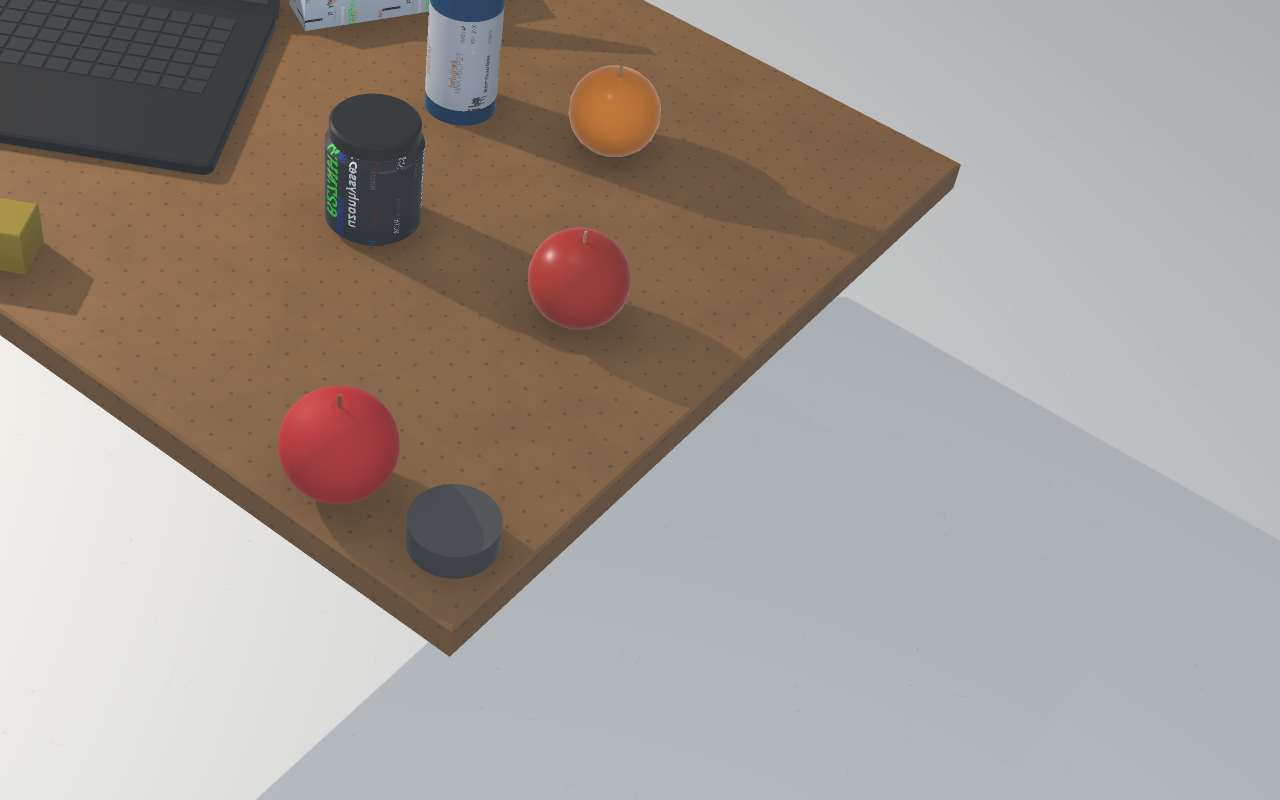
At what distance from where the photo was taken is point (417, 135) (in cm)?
128.6

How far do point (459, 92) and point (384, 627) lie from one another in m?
0.756

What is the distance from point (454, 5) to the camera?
1.377 m

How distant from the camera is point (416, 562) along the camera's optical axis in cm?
112.2

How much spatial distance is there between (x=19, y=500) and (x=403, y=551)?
1068mm

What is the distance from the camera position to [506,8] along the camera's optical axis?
1.592 m

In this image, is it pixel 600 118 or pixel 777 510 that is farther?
pixel 777 510

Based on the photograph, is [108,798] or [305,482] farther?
[108,798]

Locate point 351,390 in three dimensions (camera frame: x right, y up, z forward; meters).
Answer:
(-0.189, 0.006, 1.130)

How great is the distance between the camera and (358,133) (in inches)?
50.22

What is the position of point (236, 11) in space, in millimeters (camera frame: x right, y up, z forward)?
(-354, 340, 1513)

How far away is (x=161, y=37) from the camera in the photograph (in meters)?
1.470

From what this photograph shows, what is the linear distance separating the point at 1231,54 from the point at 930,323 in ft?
3.376

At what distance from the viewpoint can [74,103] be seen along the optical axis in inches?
54.86

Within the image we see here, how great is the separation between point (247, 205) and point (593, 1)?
437 mm

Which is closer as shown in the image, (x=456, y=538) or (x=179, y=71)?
(x=456, y=538)

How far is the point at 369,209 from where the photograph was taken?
1303mm

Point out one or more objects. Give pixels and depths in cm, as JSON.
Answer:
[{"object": "jar", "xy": [374, 169], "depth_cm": 127.8}]
